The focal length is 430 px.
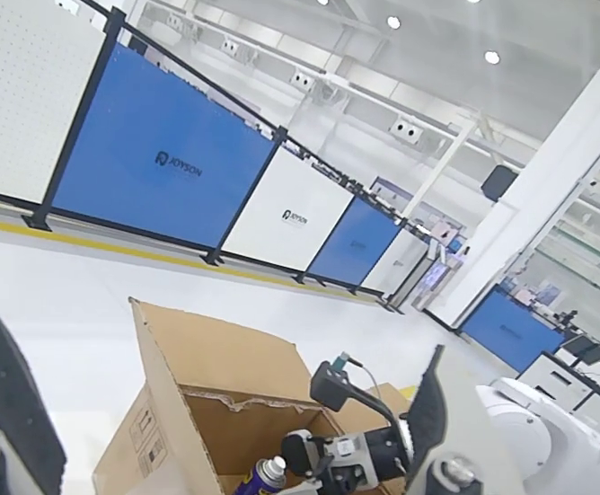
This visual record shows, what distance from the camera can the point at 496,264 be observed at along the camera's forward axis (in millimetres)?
6669

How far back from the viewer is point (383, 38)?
31.179ft

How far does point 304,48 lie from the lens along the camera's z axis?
31.296 feet

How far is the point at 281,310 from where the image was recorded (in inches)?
134.87

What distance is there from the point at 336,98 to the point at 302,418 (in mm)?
9323

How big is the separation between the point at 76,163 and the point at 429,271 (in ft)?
17.93

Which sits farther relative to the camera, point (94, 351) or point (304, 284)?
point (304, 284)

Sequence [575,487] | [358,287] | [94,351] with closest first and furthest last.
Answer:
[575,487] → [94,351] → [358,287]

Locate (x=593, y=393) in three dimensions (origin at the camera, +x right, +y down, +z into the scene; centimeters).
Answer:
(172.6, 86.3, 266.9)

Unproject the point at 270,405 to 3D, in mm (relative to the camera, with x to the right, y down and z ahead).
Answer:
(-36, 214, 564)

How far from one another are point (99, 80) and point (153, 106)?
0.35 meters

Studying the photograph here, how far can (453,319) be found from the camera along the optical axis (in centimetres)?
689.3

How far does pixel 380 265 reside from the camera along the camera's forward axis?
563.0cm

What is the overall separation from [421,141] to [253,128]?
665.9 centimetres

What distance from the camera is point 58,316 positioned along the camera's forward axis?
5.463 ft

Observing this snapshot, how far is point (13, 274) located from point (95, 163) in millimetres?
886

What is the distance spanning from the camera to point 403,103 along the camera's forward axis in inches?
370.39

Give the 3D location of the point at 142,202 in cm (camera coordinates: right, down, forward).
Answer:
(-100.5, -30.3, 273.1)

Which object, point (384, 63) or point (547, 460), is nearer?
point (547, 460)

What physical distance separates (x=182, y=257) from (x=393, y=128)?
6932 mm

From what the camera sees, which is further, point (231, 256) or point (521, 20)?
point (521, 20)

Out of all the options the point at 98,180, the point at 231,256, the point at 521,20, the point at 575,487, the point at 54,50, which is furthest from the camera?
the point at 521,20

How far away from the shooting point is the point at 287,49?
31.160 ft
